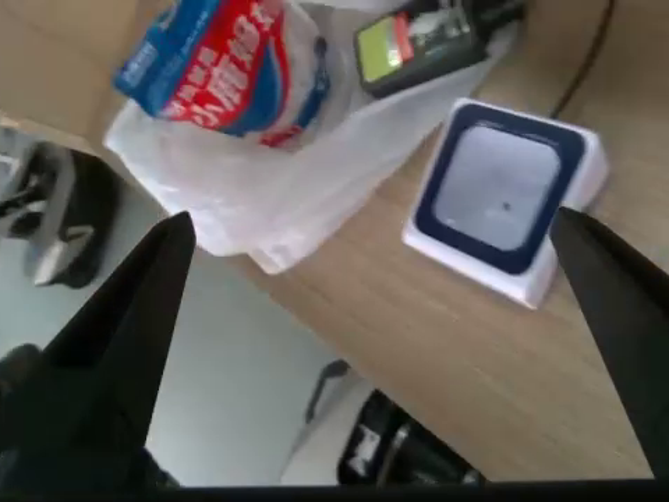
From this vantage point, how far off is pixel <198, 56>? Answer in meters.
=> Roughly 0.356 m.
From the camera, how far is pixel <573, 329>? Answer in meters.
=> 0.295 m or so.
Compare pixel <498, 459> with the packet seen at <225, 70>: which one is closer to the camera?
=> It's pixel <498, 459>.
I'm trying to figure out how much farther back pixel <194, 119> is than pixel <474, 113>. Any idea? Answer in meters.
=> By about 0.084 m.
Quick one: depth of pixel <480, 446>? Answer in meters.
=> That's 0.311 m.
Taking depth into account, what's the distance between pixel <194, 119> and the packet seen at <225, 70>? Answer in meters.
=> The distance is about 0.050 m.
